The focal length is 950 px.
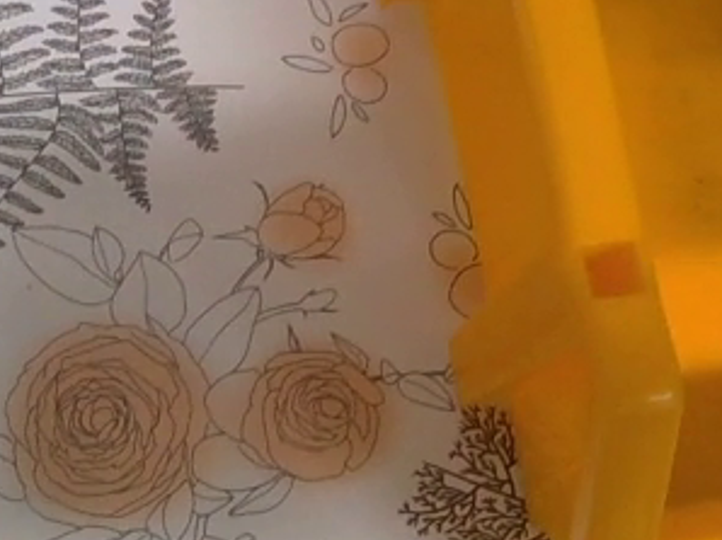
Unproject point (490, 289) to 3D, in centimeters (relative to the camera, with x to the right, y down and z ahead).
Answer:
(2.6, 0.4, 19.8)

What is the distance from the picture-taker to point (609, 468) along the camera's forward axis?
0.407 ft

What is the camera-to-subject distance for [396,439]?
0.622 ft

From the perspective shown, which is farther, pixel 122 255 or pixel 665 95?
pixel 665 95

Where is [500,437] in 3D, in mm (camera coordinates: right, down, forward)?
(27, 33, 193)

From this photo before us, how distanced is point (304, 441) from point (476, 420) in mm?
35

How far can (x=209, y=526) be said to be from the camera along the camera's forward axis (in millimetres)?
180

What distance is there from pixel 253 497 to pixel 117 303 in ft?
0.16

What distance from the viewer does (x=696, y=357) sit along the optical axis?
0.20 meters

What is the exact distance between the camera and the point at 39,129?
0.652 feet

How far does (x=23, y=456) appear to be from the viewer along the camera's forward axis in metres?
0.18

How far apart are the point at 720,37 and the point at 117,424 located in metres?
0.16

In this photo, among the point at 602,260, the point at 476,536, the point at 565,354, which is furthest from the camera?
the point at 476,536

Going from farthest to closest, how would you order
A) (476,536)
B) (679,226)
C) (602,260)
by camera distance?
(679,226)
(476,536)
(602,260)

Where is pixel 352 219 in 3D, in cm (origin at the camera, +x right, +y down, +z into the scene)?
(-0.2, -1.1, 20.2)

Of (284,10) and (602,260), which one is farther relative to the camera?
(284,10)

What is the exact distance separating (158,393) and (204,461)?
0.02 meters

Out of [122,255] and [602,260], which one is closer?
[602,260]

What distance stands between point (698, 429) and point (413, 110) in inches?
3.43

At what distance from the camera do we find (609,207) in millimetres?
123

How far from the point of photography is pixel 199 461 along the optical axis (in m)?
0.18

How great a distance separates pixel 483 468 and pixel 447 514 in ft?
0.04

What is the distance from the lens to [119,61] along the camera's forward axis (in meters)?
0.21
